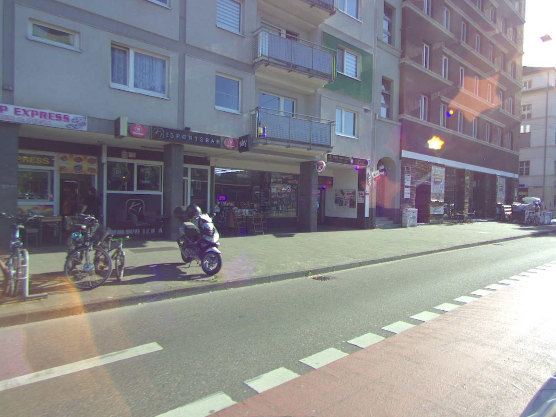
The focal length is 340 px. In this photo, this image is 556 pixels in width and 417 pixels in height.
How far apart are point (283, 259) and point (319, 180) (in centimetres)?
1106

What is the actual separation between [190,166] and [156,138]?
5.34 metres

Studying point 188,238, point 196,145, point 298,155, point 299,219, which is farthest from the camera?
point 299,219

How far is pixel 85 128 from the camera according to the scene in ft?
31.6

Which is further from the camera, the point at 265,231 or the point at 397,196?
the point at 397,196

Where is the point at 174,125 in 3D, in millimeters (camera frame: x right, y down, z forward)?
(-3344, -2604, 11264)

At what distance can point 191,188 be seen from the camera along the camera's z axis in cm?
1443

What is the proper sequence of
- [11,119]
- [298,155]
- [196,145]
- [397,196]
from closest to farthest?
[11,119], [196,145], [298,155], [397,196]

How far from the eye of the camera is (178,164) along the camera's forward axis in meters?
11.6

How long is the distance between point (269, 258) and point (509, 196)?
103ft

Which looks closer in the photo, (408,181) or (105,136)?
(105,136)

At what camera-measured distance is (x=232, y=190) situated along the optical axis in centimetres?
1987

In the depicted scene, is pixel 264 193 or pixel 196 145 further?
pixel 264 193

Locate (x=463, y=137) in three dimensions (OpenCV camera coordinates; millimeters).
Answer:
(13190, -4886, 24301)

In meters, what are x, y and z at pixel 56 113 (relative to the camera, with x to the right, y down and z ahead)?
(-5.86, -2.42, 9.22)

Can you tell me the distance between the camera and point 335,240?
12.5 meters

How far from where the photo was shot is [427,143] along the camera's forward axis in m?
21.3

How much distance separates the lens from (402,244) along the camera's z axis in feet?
39.4

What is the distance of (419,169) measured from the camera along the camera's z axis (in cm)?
2074

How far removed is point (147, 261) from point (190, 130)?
205 inches

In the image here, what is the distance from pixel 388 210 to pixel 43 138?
1674 cm

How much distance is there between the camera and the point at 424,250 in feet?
36.4

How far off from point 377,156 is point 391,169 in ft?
6.83
